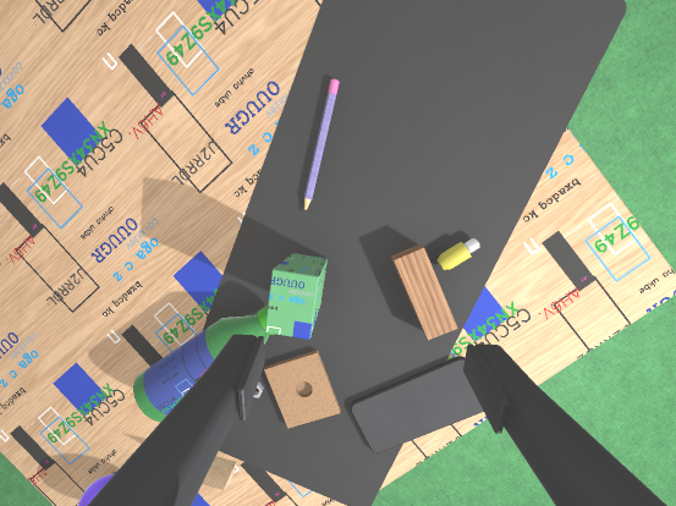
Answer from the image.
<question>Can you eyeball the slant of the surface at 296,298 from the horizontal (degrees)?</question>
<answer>0</answer>
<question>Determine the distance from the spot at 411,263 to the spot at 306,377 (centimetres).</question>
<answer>17.8</answer>
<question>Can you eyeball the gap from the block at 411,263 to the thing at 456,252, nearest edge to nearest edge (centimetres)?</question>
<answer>1.0</answer>
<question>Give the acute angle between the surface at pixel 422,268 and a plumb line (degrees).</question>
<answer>90</answer>
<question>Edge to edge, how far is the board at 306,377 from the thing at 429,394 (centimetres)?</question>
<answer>1.2</answer>
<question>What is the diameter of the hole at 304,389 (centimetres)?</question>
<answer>2.0</answer>
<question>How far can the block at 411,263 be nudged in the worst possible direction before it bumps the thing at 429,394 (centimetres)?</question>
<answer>4.3</answer>
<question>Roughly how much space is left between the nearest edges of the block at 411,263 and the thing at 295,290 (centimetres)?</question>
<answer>6.9</answer>
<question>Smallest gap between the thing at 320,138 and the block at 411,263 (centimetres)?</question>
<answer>10.5</answer>
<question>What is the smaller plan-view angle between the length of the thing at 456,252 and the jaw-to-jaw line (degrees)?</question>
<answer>35</answer>
